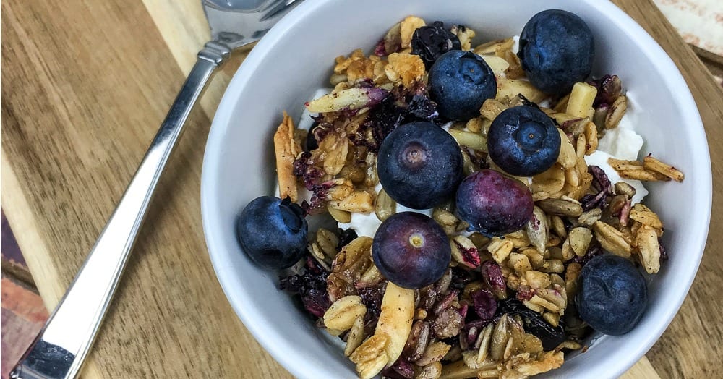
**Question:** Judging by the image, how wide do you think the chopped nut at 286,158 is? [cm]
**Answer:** 0.4cm

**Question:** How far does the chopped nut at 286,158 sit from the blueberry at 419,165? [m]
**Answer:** 0.034m

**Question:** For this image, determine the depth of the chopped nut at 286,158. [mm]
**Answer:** 184mm

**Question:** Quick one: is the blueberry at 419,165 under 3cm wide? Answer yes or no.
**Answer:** yes

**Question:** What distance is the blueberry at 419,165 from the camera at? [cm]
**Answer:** 16.1cm

